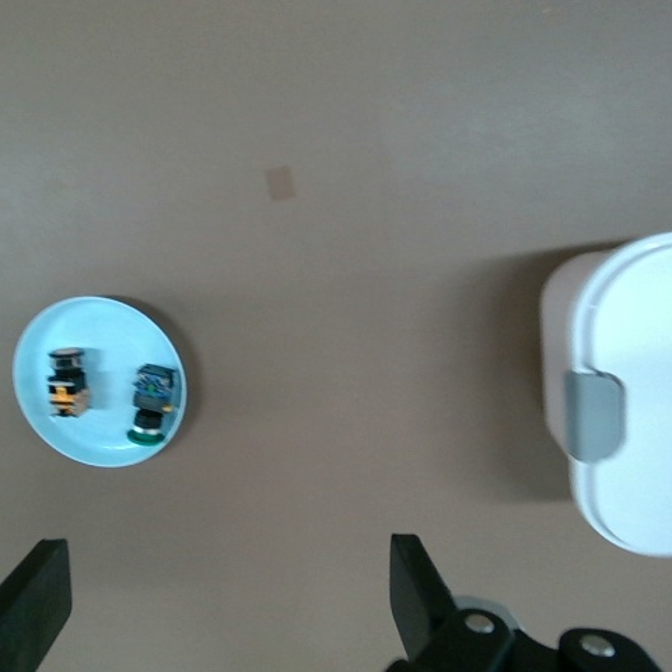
Query: Teleop here, how wide is the light blue plate so I can set the jaws?
Result: 0.185 m
Query: Depth reading at the light blue plate?
Result: 0.563 m
